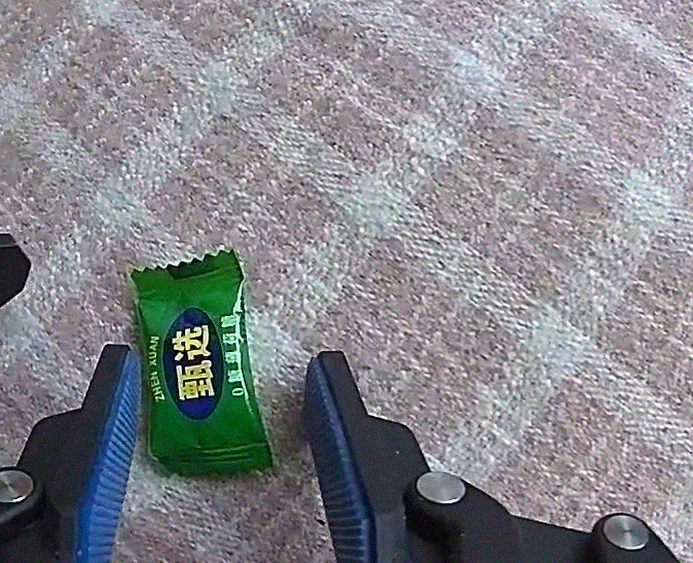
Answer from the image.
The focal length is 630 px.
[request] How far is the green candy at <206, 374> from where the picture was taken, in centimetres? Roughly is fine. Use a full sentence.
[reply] From the lens, the green candy at <206, 374> is about 13 centimetres away.
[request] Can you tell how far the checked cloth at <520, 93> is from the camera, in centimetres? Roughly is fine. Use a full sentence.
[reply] From the look of it, the checked cloth at <520, 93> is 14 centimetres from the camera.
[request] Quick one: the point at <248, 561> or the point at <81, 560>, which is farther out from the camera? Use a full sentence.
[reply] From the camera's viewpoint, the farther of the point at <81, 560> and the point at <248, 561> is the point at <248, 561>.
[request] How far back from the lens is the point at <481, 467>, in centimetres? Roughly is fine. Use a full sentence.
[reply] The distance between the camera and the point at <481, 467> comes out to 12 centimetres.
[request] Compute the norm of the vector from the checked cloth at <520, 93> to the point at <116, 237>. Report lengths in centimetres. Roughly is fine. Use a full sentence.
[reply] Between the checked cloth at <520, 93> and the point at <116, 237>, the distance is 10 centimetres.
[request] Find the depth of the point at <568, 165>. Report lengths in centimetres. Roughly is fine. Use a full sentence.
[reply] The distance between the camera and the point at <568, 165> comes out to 13 centimetres.
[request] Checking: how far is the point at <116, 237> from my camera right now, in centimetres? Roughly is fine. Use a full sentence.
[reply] The distance between the lens and the point at <116, 237> is 14 centimetres.
